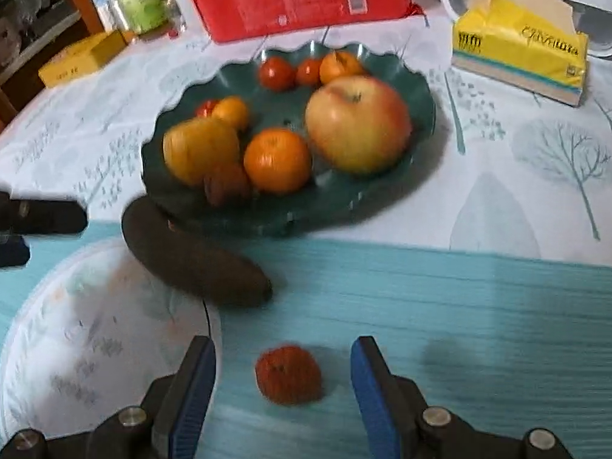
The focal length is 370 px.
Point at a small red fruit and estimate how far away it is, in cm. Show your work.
Position in the image: (288, 374)
Edges: (282, 345), (294, 406)
Apparent size = sqrt((294 - 282)**2 + (406 - 345)**2) = 62 px
Physical size ~ 2.9 cm
Distance from the camera = focal length * physical size / apparent size = 370 * 2.9 / 62 = 17.3 cm
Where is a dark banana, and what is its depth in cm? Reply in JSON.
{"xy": [193, 256], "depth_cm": 21.1}
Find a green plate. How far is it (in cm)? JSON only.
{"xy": [421, 122], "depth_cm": 24.4}
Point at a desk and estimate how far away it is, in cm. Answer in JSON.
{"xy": [524, 317], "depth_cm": 16.8}
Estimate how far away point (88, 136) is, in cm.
41.0
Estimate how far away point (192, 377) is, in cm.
9.6
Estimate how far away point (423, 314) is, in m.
0.187
